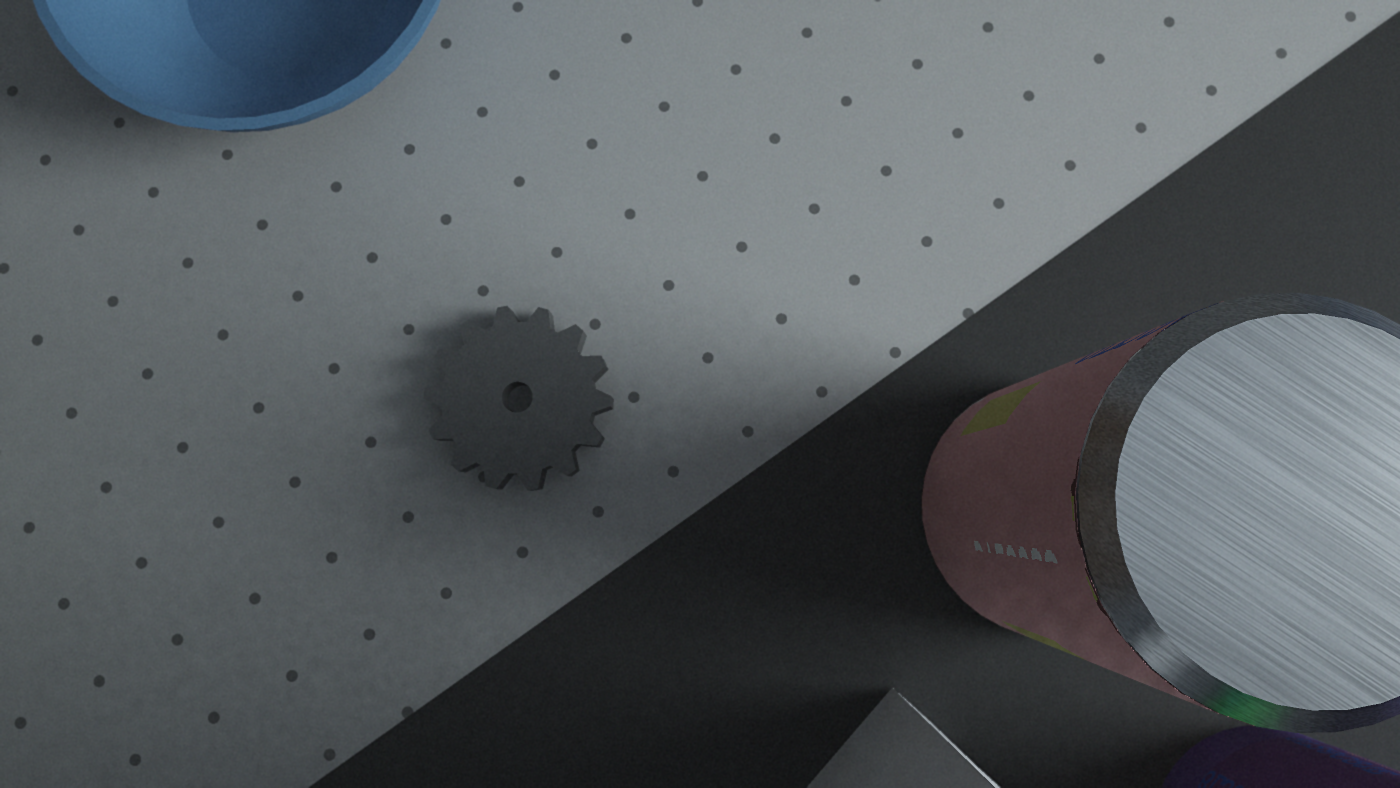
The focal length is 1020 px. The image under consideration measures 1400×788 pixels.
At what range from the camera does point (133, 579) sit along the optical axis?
10.69 inches

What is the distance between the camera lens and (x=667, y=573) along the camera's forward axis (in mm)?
270

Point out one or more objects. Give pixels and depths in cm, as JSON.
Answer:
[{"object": "can", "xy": [1197, 510], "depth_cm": 15.0}]

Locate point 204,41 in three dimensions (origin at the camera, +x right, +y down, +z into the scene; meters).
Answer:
(-0.137, -0.098, 0.284)

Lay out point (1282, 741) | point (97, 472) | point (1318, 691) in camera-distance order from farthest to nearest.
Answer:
point (97, 472) > point (1282, 741) > point (1318, 691)

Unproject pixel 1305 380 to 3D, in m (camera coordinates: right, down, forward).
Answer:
(0.090, -0.002, 0.152)

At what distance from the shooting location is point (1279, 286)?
0.278 meters

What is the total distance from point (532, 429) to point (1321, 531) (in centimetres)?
17.8

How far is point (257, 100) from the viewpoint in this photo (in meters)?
0.275

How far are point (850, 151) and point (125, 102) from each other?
7.28 inches

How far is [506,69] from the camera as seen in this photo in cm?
28.6

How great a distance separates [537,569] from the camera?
271 mm

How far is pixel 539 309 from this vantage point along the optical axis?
27.0cm

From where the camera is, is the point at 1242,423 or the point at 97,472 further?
the point at 97,472

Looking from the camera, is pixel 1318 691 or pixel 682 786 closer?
pixel 1318 691

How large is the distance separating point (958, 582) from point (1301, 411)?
0.111 metres

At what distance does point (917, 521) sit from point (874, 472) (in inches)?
0.67

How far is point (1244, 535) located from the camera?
150 mm
